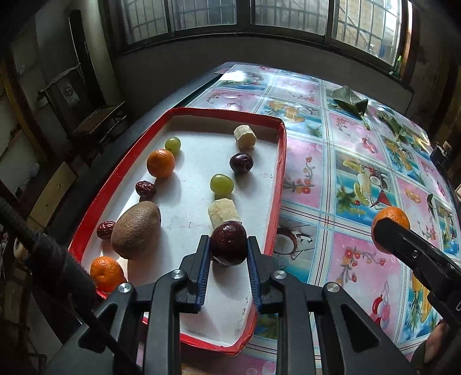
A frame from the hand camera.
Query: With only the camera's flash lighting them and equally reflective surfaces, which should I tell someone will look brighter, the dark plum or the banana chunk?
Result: the dark plum
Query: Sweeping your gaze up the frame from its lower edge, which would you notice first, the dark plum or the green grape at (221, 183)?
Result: the dark plum
